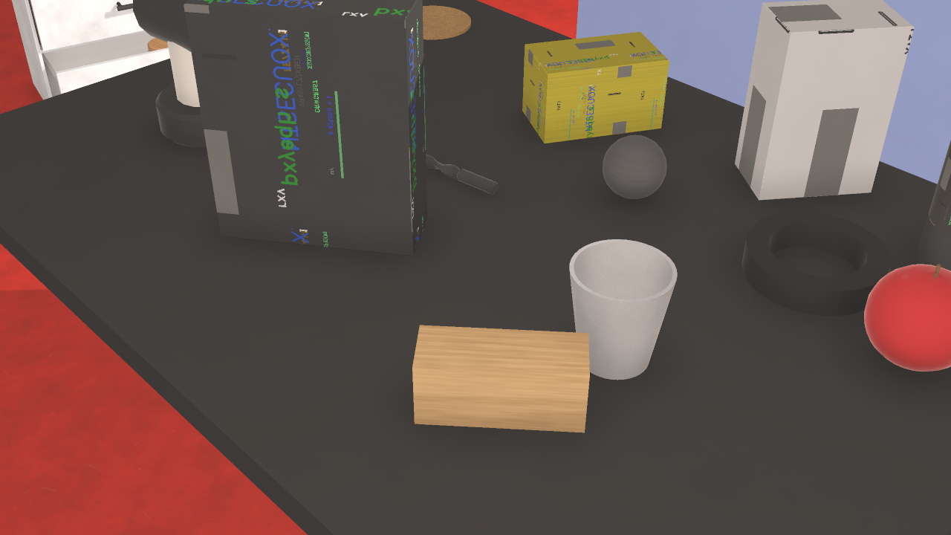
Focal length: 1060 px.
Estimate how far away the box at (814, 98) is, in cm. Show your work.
Physical size ≈ 12.4 cm
Edge pixels: (747, 87), (892, 112)
Apparent size = √((892 − 747)² + (112 − 87)²) = 147 px
Distance from the camera = focal length × physical size / apparent size = 1060 × 12.4 / 147 = 89.4 cm
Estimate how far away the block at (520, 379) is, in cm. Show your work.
Physical size ≈ 11.5 cm
Edge pixels: (413, 374), (588, 383)
Apparent size = √((588 − 413)² + (383 − 374)²) = 175 px
Distance from the camera = focal length × physical size / apparent size = 1060 × 11.5 / 175 = 69.7 cm
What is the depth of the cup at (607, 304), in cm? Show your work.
Physical size ≈ 6.5 cm
Edge pixels: (572, 293), (661, 323)
Apparent size = √((661 − 572)² + (323 − 293)²) = 94 px
Distance from the camera = focal length × physical size / apparent size = 1060 × 6.5 / 94 = 73.3 cm
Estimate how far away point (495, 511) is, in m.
0.66
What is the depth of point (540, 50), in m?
1.04
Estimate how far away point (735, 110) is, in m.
1.10
